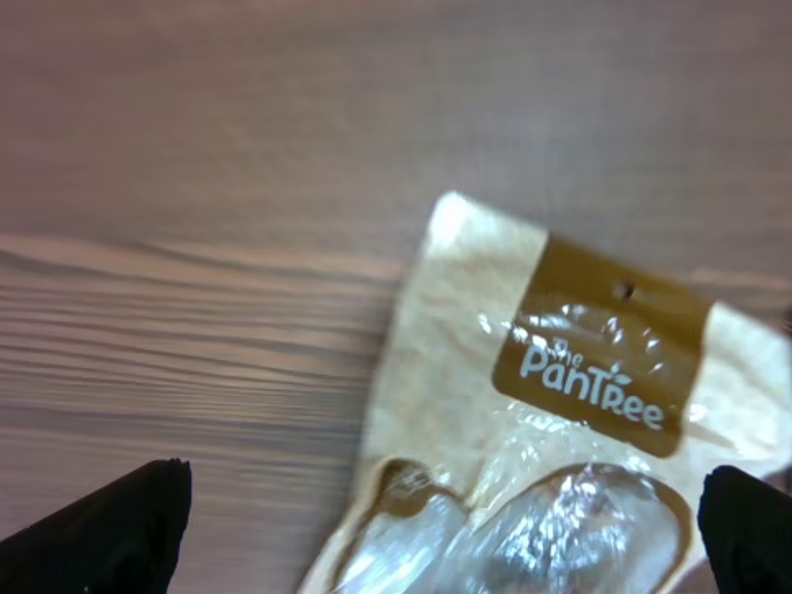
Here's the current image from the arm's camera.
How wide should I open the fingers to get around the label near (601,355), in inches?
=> That'd be about 2.7 in.
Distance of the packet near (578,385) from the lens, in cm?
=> I'd estimate 19.1 cm.
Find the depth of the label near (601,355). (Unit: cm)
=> Close to 19.6 cm.
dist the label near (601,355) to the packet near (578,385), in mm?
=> roughly 15 mm
